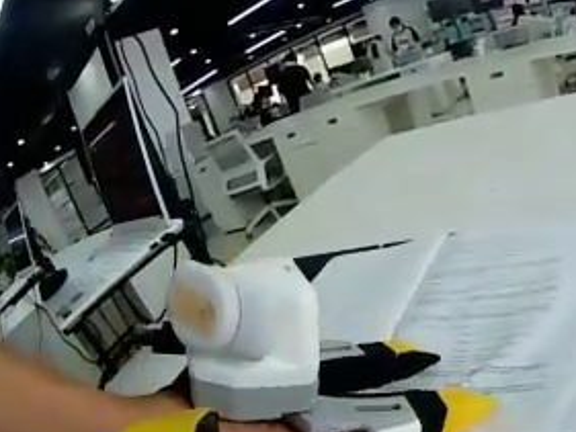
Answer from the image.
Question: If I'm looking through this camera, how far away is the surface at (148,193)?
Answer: I'd say 688 millimeters.

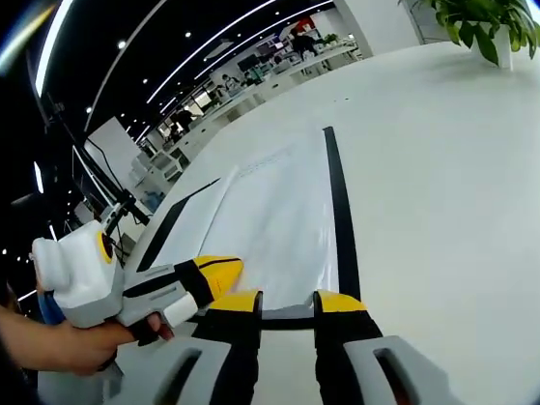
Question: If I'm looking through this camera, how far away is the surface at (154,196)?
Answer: I'd say 3507 millimeters.

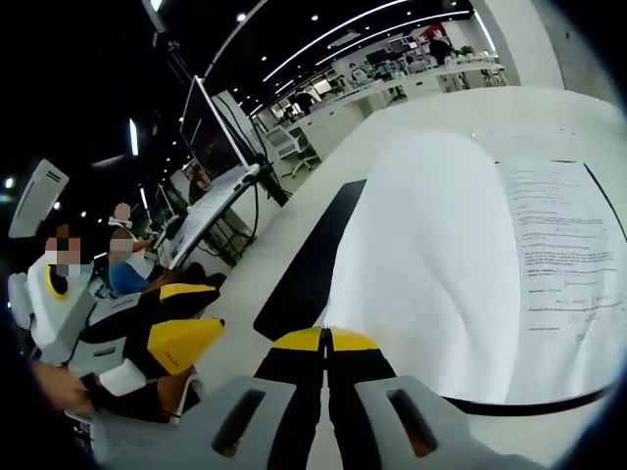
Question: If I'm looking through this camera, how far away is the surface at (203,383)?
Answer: I'd say 219 millimeters.

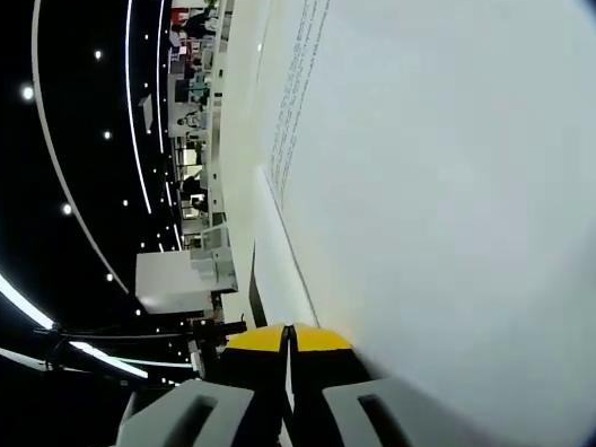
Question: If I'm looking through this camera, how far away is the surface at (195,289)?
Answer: I'd say 3950 millimeters.

